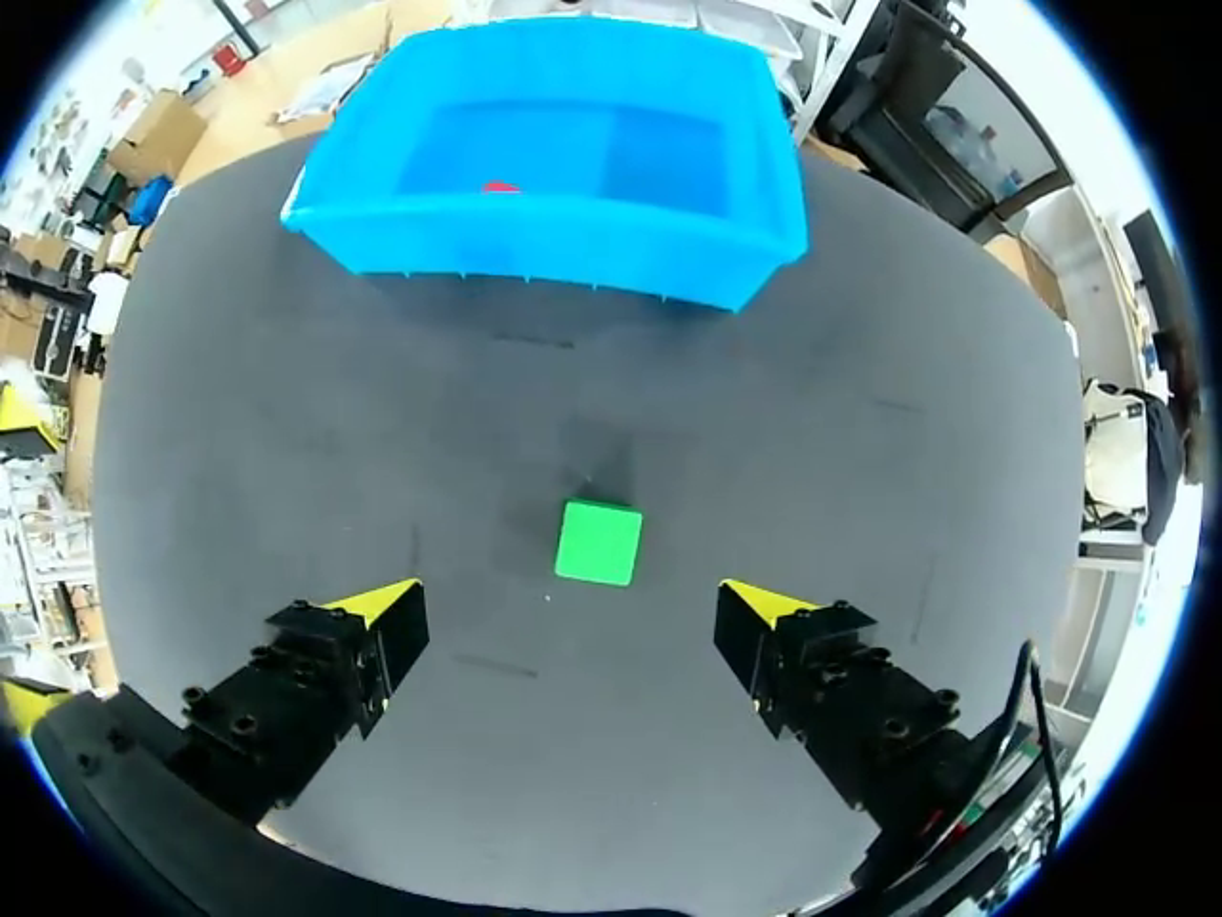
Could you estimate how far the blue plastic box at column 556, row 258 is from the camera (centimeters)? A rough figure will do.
16 centimeters
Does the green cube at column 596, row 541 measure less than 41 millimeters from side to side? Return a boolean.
true
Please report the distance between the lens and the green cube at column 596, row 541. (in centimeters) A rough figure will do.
15 centimeters
